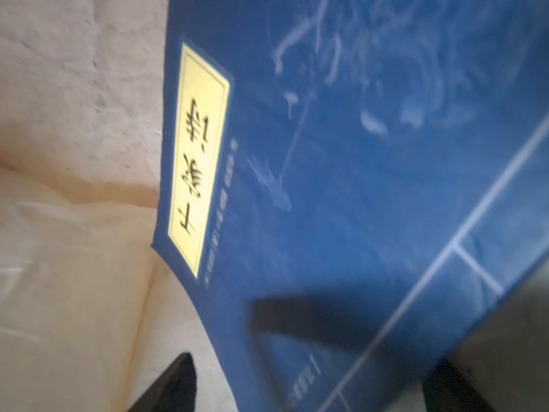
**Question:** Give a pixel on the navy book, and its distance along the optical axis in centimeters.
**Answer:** column 351, row 133, 6 centimeters

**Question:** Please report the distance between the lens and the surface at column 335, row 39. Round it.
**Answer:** The camera's distance to the surface at column 335, row 39 comes out to 6 centimeters.

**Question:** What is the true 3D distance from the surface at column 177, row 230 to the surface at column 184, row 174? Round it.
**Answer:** The surface at column 177, row 230 and the surface at column 184, row 174 are 3 centimeters apart.

